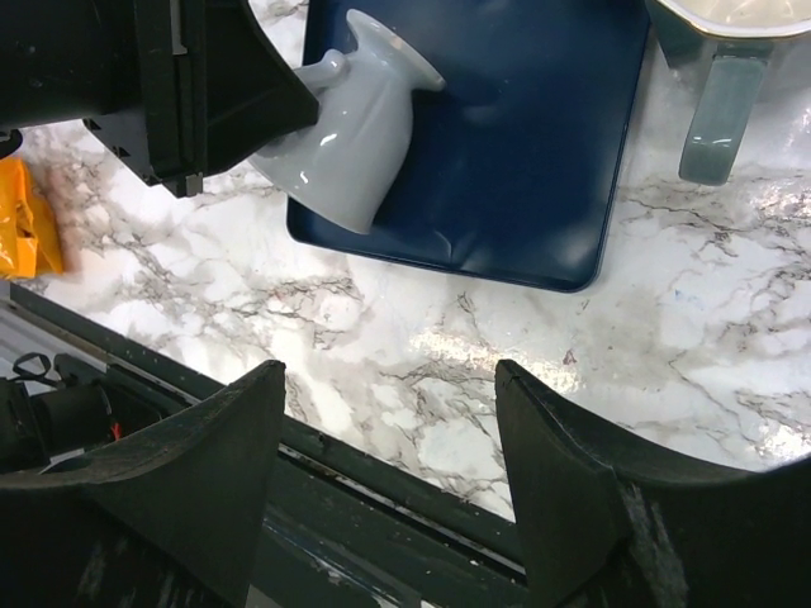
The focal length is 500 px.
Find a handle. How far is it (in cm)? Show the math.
Position in the image: (739, 66)
Opposite edges: (700, 102), (747, 119)
Size in pixels = sqrt((747 - 700)^2 + (119 - 102)^2) = 50 px
Real size: about 1.4 cm
Distance = focal length * real size / size in pixels = 500 * 1.4 / 50 = 14.0 cm
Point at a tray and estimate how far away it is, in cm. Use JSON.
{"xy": [502, 193], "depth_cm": 28.5}
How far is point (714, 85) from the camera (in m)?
0.150
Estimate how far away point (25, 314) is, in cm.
60.7
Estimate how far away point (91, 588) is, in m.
0.063
